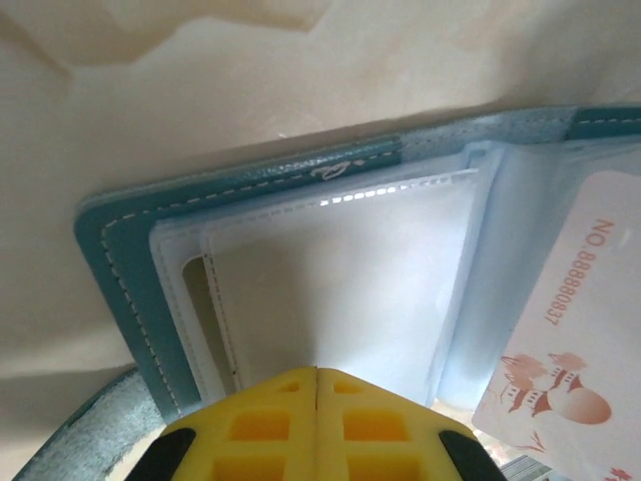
Q: Compare pixel column 216, row 220 with pixel column 598, row 461: which one is closer to the camera?
A: pixel column 216, row 220
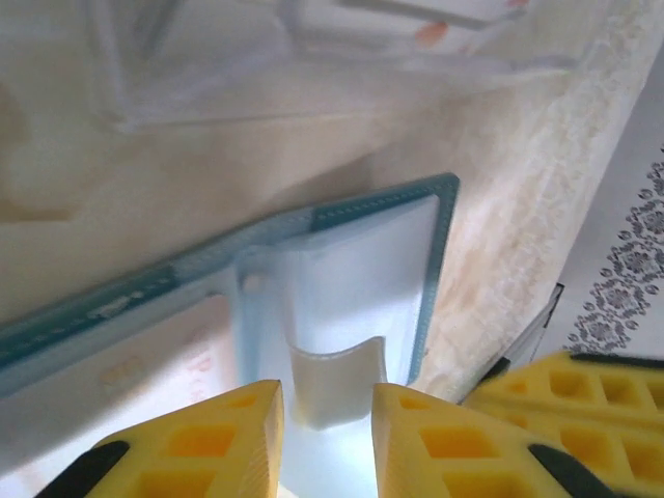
Q: Compare pixel column 202, row 361 with pixel column 418, row 438: which one is closer to the camera?
A: pixel column 418, row 438
